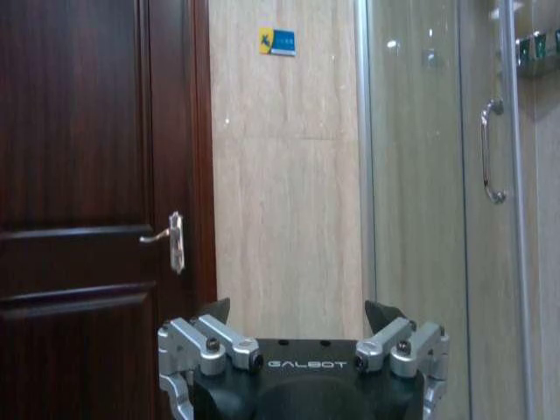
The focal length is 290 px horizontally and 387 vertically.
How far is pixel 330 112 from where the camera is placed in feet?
3.200

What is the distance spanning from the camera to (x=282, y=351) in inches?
5.29

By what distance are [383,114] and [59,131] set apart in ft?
3.333

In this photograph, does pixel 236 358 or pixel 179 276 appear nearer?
pixel 236 358

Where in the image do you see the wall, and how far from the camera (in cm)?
(297,309), 92.9 cm

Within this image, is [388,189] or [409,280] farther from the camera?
[388,189]

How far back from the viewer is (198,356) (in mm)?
132

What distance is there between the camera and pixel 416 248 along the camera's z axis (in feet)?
2.568

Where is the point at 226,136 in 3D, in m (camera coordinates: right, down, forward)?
(-0.179, -0.175, 0.885)

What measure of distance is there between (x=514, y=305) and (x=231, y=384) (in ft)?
2.177

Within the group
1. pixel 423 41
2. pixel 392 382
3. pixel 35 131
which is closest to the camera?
pixel 392 382

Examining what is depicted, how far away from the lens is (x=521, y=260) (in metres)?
0.555

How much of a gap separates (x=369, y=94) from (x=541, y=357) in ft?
3.588

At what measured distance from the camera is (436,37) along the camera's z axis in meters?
0.719

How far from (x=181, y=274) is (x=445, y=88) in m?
0.854

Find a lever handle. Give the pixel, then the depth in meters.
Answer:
(173, 239), 0.914 meters

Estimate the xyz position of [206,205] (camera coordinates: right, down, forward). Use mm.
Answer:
(-231, -16, 847)

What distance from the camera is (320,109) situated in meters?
0.967

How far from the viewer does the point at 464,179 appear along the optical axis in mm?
642
